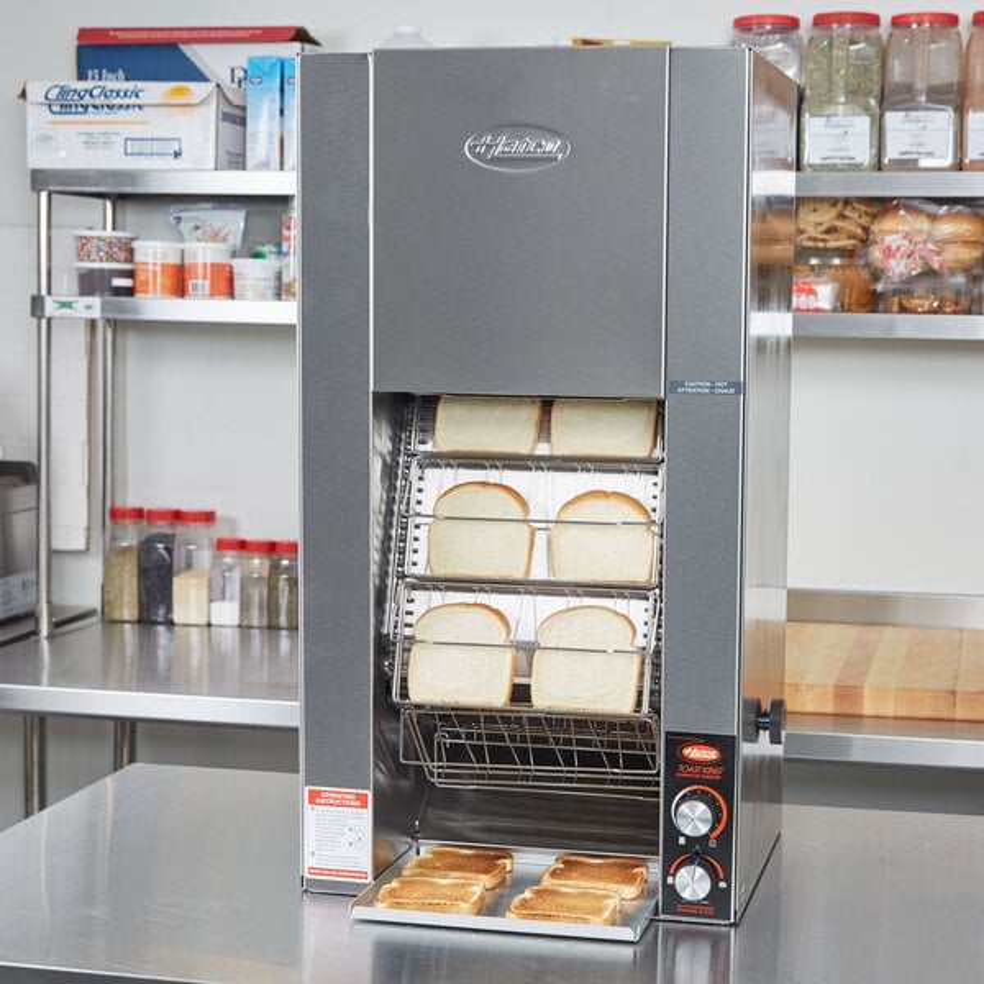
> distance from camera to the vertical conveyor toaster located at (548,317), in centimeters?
222.8 cm
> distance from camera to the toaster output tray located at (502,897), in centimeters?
228.9 cm
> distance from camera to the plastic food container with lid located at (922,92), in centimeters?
352.6 cm
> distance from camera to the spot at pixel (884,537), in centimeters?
379.5 cm
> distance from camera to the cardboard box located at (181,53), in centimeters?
390.2 cm
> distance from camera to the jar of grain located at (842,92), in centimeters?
352.6 cm
